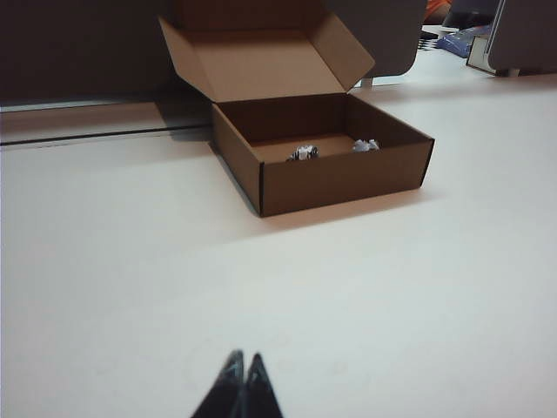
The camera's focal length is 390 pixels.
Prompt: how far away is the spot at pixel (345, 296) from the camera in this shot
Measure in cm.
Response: I'd estimate 31.4 centimeters.

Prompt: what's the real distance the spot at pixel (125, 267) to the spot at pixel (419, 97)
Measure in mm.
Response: 641 millimeters or so.

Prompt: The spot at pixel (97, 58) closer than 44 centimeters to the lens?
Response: No

